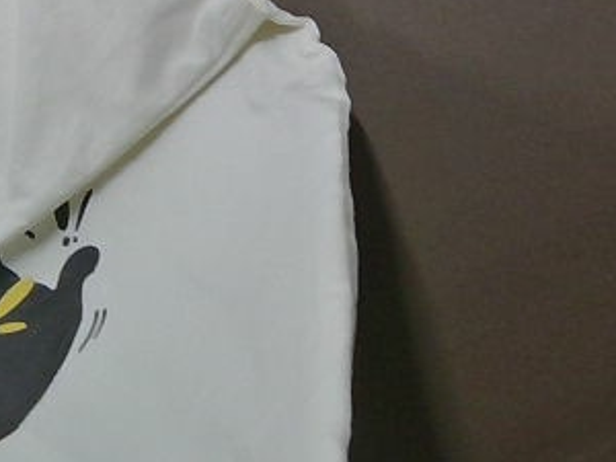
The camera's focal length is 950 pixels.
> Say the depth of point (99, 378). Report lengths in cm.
41.1
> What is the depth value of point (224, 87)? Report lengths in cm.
45.3
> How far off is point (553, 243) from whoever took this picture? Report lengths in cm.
42.6
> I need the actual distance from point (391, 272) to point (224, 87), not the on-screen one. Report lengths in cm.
11.8
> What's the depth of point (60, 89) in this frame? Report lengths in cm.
48.1
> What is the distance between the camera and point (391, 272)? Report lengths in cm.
44.2
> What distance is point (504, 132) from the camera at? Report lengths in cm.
43.0
